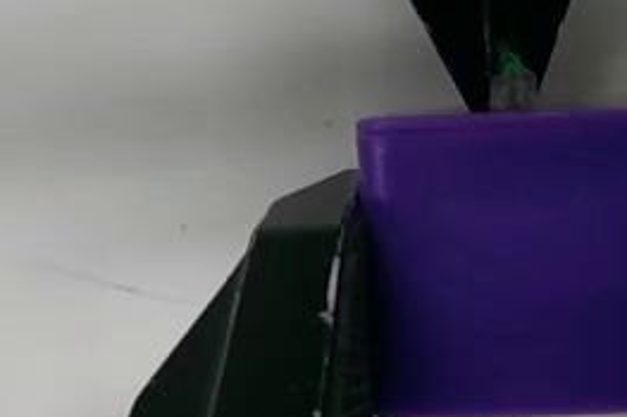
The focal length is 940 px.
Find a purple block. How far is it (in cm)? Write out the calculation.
Position in the image: (513, 265)
Edges: (511, 112), (521, 414)
Apparent size = sqrt((521 - 511)**2 + (414 - 112)**2) = 302 px
True size ~ 2.7 cm
Distance from the camera = focal length * true size / apparent size = 940 * 2.7 / 302 = 8.4 cm
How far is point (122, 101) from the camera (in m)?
0.112
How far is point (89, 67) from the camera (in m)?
0.112
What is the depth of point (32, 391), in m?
0.111
